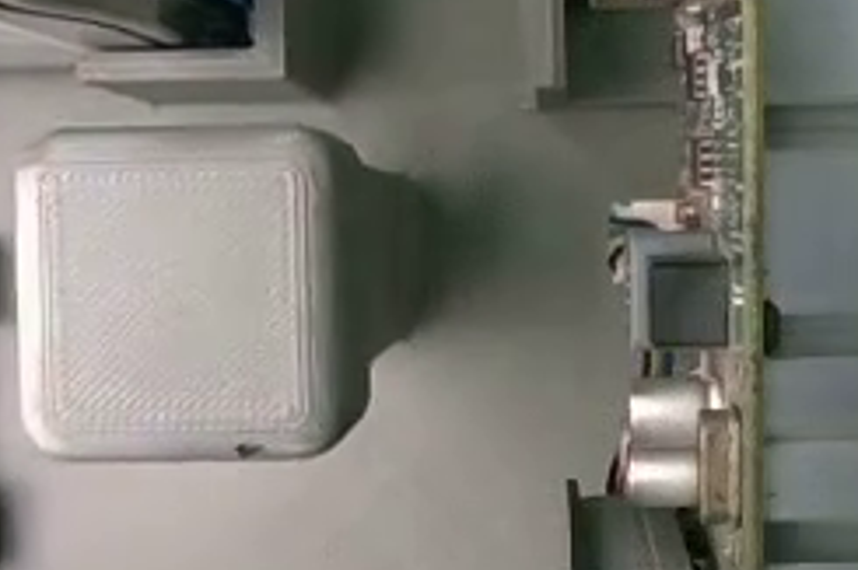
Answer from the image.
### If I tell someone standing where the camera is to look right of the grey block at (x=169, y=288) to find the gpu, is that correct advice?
yes

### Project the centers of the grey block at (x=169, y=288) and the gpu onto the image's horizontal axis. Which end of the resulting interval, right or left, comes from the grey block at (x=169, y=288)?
left

